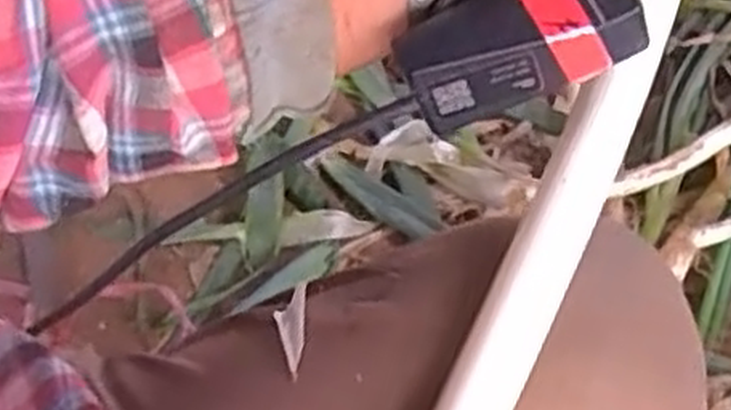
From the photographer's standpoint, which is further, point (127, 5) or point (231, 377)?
point (231, 377)

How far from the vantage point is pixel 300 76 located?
27.6 cm

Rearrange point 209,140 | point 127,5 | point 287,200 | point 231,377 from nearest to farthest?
point 127,5, point 209,140, point 231,377, point 287,200

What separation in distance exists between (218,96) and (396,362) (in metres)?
0.09

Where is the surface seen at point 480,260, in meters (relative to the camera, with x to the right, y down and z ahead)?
(0.034, 0.016, 0.290)

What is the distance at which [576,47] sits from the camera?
253 mm

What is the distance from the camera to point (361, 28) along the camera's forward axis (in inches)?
10.87

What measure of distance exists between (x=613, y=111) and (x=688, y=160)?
1.851ft

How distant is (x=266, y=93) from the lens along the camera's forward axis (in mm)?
277

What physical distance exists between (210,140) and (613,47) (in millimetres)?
113

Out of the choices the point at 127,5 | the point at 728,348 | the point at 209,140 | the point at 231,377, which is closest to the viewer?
the point at 127,5

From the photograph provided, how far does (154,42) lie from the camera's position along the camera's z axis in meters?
0.25

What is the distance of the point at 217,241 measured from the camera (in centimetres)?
86.4

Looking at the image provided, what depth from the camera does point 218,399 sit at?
1.013 ft

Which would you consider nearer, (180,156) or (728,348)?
(180,156)

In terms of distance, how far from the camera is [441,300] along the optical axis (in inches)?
11.40

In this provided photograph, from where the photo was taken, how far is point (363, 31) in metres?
0.28

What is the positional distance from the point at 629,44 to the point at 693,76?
651mm

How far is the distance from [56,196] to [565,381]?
15.0cm

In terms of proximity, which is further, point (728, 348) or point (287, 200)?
point (287, 200)

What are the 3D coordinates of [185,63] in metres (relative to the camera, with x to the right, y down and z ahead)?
(-0.047, -0.037, 0.257)

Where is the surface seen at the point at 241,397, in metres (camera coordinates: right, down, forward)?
(-0.038, 0.060, 0.304)

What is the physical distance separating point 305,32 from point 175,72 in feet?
0.12
